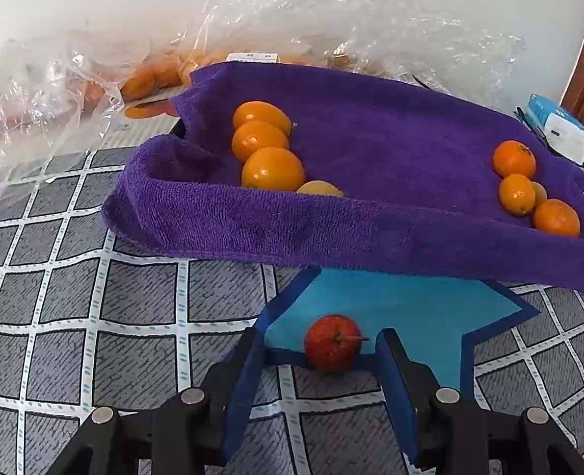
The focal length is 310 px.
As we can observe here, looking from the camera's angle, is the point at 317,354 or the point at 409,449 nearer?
the point at 409,449

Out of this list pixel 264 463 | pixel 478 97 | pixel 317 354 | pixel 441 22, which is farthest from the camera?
pixel 478 97

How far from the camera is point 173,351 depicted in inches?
4.58

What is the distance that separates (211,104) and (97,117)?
97mm

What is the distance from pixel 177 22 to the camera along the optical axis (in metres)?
0.32

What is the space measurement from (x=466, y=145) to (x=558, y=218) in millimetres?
127

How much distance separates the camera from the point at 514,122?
0.27 m

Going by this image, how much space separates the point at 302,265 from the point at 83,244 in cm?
12.0

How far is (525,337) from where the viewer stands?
13.0 centimetres

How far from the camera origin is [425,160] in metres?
0.23

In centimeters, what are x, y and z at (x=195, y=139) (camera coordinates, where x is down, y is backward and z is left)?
(-5.9, -17.7, 5.8)

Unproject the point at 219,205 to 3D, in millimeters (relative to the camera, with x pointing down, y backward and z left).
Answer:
(-14, -131, 31)

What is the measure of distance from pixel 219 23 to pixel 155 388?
358mm

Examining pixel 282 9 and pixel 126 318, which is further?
pixel 282 9

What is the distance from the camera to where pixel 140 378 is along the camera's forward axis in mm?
106

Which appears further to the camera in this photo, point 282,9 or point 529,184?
point 282,9

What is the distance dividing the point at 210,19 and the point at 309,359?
14.23 inches

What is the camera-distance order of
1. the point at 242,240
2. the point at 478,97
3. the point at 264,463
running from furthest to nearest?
the point at 478,97, the point at 242,240, the point at 264,463

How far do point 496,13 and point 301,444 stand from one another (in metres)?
0.59

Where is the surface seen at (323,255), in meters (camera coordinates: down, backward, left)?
(0.009, -0.145, -0.015)

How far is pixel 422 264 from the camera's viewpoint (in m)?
0.15

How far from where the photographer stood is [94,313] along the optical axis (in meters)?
0.12

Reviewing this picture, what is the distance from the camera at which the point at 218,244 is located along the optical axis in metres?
0.14
